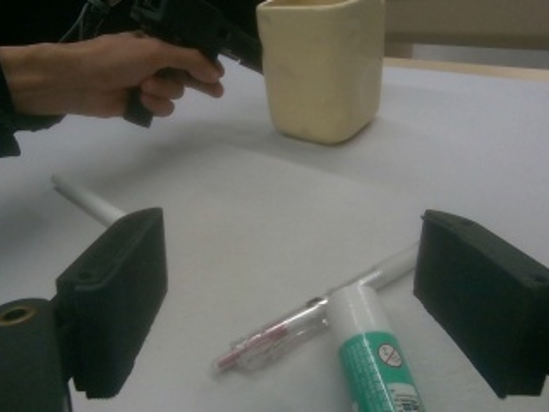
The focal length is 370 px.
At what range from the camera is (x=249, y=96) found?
448mm

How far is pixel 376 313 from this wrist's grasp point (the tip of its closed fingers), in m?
0.072

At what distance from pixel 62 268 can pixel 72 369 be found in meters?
0.205

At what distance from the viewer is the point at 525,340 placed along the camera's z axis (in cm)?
7.0

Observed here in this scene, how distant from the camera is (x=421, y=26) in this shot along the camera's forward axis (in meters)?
1.626

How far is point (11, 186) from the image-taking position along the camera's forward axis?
0.339m

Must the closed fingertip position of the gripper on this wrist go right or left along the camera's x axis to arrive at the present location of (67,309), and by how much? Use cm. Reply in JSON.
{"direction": "left", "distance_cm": 3.9}

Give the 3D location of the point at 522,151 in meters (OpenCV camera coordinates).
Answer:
(0.186, -0.041, 0.287)

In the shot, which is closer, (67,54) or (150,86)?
(67,54)

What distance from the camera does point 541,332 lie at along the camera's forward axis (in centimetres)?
6.9

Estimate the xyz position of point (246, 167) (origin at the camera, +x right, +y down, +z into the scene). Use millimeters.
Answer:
(-25, -33, 318)

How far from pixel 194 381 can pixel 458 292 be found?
0.427 ft

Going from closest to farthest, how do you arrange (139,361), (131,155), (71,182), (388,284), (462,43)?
1. (139,361)
2. (388,284)
3. (71,182)
4. (131,155)
5. (462,43)

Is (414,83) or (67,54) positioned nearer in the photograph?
(67,54)

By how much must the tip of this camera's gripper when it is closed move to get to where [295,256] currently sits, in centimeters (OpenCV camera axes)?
(0.9, 2.4, 11.4)

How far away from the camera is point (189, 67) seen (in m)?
0.303

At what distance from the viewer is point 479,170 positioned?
274 mm

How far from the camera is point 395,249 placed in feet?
0.728

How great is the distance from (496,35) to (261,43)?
1.567 metres

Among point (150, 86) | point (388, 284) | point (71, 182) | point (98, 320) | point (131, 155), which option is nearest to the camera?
point (98, 320)

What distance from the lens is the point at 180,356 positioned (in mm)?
181

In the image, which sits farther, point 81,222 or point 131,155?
point 131,155

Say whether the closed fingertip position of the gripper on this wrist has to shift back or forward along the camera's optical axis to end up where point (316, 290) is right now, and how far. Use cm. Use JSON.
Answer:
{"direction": "forward", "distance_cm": 9.1}

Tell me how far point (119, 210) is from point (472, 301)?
10.34 inches

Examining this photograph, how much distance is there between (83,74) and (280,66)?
15.2cm

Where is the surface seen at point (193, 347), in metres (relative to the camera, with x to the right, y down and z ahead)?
(-0.041, 0.071, 0.184)

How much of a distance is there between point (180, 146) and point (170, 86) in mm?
69
